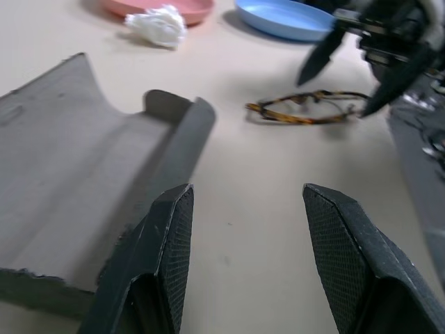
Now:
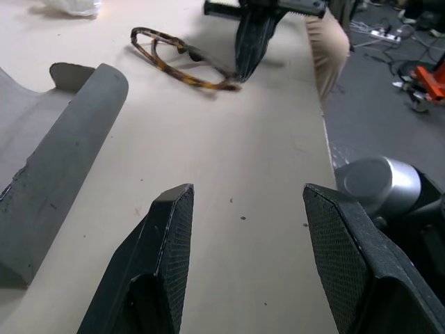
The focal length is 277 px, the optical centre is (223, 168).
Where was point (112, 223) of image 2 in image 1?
[203, 269]
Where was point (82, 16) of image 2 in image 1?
[163, 46]
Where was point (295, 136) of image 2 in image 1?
[382, 202]
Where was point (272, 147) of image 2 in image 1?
hidden
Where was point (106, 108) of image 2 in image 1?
[201, 142]
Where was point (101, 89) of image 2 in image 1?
[200, 123]
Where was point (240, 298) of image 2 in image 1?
out of view
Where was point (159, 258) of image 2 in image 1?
on the gripper
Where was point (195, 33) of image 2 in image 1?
[270, 79]
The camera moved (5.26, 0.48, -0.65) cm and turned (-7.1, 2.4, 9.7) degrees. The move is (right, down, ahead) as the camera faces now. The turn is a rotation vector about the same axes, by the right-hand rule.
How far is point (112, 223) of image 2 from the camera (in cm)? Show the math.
In image 1: (203, 269)
Lens distortion: small
With the camera's turn undone = (203, 269) rotated by (7.1, -2.4, -9.7) degrees = (206, 235)
Parallax in x = 206 − 112 = 94 px
Pixels from centre = 206 − 223 = -17 px
Depth = (focal length × move right − pixels from centre × move ahead) / parallax = (277 × 5.26 − (-17) × (-0.65)) / 94 = (1457.02 − 11.05) / 94 = 1445.97 / 94 = 15.4 cm
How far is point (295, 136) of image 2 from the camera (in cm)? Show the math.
In image 1: (382, 202)
Lens distortion: small
With the camera's turn undone = (382, 202) rotated by (7.1, -2.4, -9.7) degrees = (367, 142)
Parallax in x = 367 − 295 = 72 px
Pixels from centre = 367 − 223 = 144 px
Depth = (focal length × move right − pixels from centre × move ahead) / parallax = (277 × 5.26 − 144 × (-0.65)) / 72 = (1457.02 − (-93.6)) / 72 = 1550.62 / 72 = 21.5 cm
